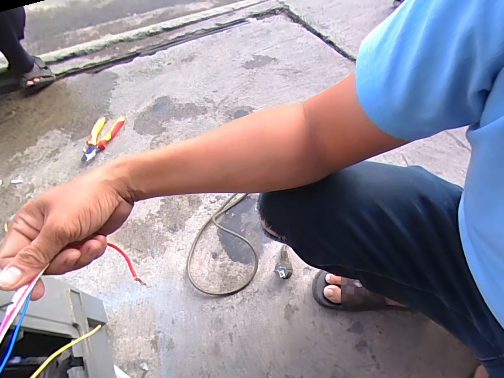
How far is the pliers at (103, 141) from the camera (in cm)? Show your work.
Edge pixels: (120, 117), (88, 161)
Real size parallel to the image plane ≈ 18.0 cm
Size in the image = √((120 − 88)² + (161 − 117)²) = 54 px
Focal length ≈ 260 px
Depth = focal length × real size ÷ size in the image = 260 × 18.0 ÷ 54 = 86.7 cm
